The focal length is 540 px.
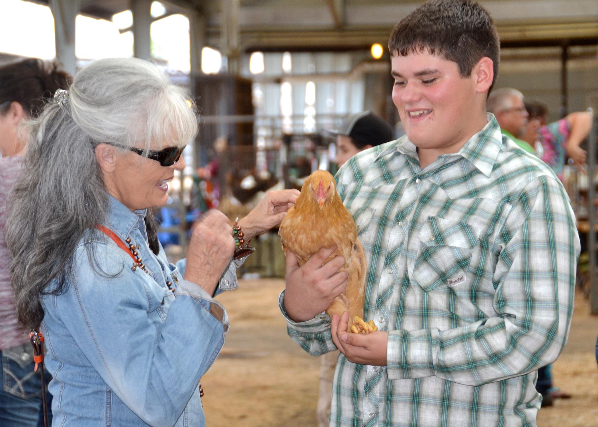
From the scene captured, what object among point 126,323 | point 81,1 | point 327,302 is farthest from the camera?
point 81,1

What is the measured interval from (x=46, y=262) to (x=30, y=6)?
10.5m

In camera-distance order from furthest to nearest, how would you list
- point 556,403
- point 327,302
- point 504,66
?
point 504,66 → point 556,403 → point 327,302

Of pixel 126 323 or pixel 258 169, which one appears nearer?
pixel 126 323

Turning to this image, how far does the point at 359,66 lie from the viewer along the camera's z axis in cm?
1686

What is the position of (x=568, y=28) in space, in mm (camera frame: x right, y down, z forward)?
(7415, -5104, 14727)

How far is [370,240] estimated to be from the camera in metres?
1.62

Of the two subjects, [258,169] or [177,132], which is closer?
[177,132]

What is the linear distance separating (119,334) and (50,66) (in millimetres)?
1601

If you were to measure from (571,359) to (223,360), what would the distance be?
3.37 metres

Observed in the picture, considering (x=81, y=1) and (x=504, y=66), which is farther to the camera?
(x=504, y=66)

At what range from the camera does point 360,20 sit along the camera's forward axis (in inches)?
604

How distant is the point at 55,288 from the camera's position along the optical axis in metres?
1.29

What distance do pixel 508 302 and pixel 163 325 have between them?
863mm

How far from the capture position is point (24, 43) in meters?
10.0

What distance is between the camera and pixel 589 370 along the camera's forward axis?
484 cm

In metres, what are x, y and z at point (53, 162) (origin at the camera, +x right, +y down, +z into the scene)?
(-0.64, -0.13, 1.39)

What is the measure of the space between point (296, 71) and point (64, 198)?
17.8 m

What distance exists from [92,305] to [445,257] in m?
0.90

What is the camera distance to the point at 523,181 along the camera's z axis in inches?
53.9

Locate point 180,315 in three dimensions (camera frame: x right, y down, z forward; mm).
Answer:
(-292, 252, 1323)

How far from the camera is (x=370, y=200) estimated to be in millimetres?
1679

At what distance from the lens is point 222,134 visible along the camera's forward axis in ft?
44.2
